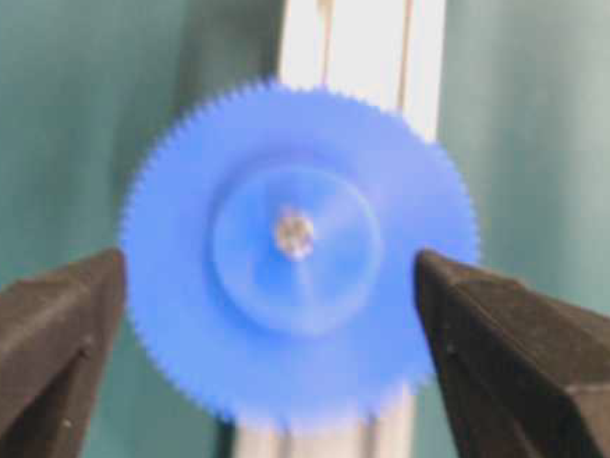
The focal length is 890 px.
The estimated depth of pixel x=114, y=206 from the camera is 35.8 cm.
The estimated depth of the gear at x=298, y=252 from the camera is 28.8 cm.
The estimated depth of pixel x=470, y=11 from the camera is 37.7 cm.
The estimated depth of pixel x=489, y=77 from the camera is 36.9 cm.
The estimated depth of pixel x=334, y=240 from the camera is 29.4 cm.
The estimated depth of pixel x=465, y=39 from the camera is 37.4 cm.
